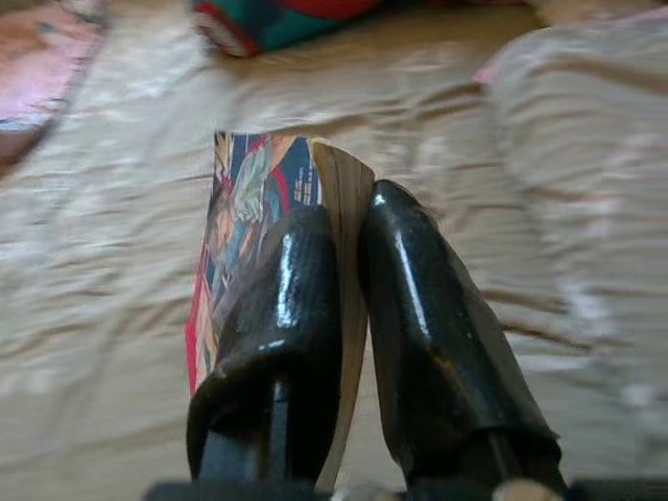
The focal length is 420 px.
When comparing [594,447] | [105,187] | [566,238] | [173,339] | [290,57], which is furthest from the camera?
[290,57]

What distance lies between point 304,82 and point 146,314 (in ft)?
1.66

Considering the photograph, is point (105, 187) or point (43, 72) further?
point (43, 72)

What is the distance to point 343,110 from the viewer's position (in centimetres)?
68.4

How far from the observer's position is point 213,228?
0.18m

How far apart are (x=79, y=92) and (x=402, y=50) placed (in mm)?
679

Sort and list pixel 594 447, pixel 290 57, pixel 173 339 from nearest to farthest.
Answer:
1. pixel 594 447
2. pixel 173 339
3. pixel 290 57

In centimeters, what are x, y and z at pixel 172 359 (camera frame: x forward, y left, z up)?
(45.0, 17.3, -12.3)

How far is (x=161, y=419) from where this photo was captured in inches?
16.15

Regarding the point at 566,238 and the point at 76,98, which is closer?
the point at 566,238

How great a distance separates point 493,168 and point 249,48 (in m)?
0.56

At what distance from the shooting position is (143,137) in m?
0.74

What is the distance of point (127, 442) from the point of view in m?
0.40

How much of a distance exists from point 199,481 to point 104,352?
1.597 feet

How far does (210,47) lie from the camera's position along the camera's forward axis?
0.91 m

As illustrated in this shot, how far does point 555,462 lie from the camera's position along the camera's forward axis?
67 mm

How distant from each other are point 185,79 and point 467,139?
0.59 meters

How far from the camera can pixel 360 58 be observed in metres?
0.79

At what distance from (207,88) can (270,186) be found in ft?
2.57

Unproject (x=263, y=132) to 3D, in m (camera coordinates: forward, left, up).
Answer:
(0.689, 0.114, 0.191)

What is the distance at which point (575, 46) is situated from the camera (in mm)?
489

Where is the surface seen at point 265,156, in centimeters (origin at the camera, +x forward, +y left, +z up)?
(12.9, 2.1, 2.8)

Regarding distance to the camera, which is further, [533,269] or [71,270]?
[71,270]
